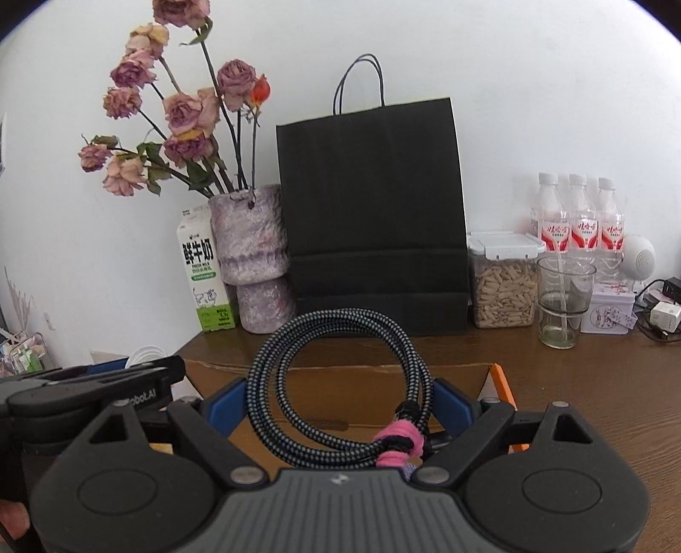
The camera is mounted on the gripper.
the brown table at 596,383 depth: 27 cm
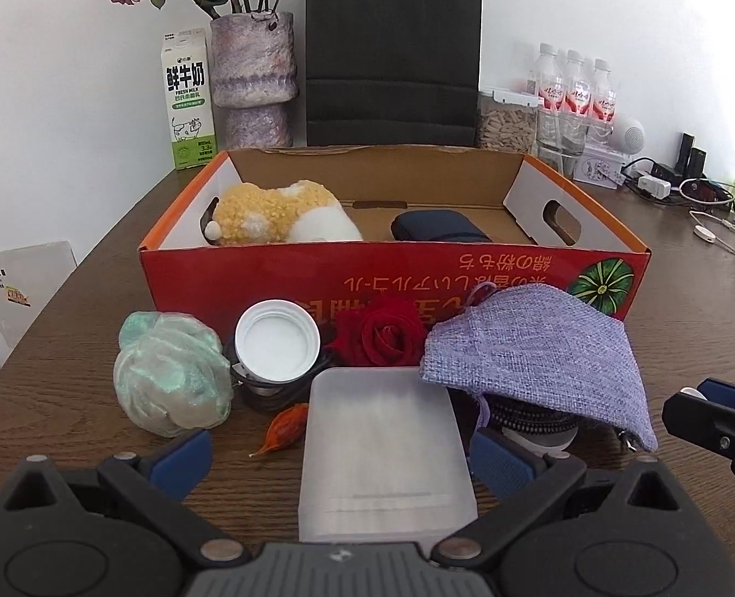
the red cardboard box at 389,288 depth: 23 cm
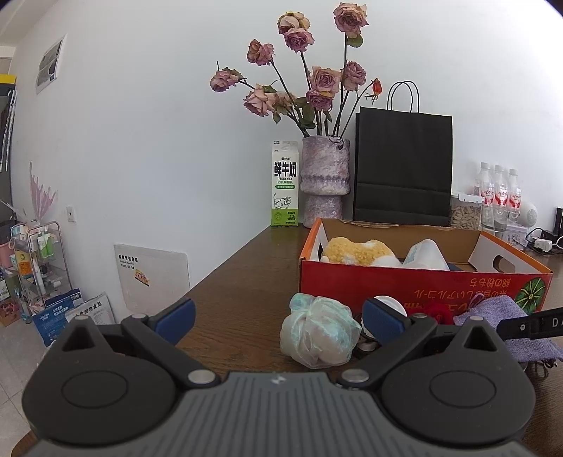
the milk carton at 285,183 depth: 69 cm
